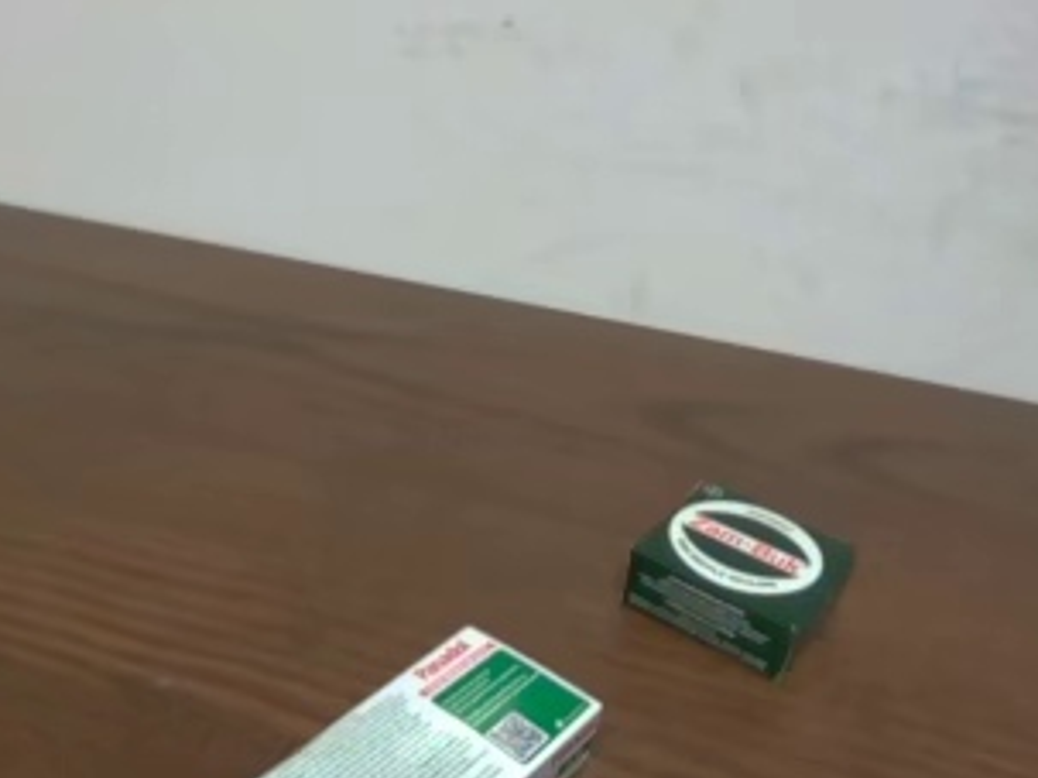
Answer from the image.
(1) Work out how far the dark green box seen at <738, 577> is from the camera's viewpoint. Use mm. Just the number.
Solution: 383
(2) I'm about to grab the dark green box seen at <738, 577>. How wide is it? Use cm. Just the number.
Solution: 6.5
